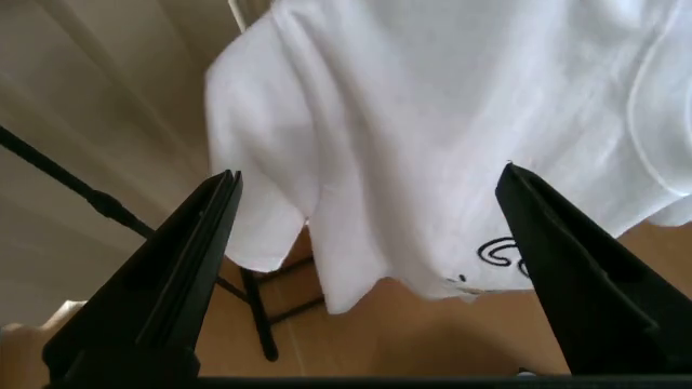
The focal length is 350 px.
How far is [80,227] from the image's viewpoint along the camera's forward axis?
1010 mm

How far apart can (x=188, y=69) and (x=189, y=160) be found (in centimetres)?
28.9

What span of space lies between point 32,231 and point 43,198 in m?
0.17

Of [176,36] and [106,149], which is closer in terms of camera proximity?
[176,36]

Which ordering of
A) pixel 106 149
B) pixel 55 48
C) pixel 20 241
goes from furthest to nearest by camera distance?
1. pixel 20 241
2. pixel 106 149
3. pixel 55 48

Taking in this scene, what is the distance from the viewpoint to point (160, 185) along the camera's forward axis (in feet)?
3.28

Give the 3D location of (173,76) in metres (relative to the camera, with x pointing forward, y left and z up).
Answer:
(0.739, 0.356, 0.247)

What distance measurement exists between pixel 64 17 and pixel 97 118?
22.4 centimetres

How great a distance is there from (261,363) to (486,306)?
80.3 centimetres

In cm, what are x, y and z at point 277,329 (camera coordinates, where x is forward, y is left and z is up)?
(127.2, 23.8, -49.0)

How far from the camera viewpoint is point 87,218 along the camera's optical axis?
0.99m

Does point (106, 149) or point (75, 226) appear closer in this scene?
point (106, 149)

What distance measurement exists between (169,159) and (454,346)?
1.05m

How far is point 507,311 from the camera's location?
3.928 feet

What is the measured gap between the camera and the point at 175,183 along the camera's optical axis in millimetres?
1017

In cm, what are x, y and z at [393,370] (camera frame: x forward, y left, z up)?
(113.9, -16.2, -57.3)

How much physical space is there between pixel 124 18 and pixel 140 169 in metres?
0.42

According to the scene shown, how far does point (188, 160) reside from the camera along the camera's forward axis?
95.5 centimetres

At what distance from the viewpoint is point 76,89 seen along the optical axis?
0.69m

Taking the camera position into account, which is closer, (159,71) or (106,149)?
(159,71)

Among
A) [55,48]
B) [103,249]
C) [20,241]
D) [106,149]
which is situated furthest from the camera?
[103,249]

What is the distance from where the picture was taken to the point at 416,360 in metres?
1.16

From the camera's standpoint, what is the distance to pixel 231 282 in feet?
4.48
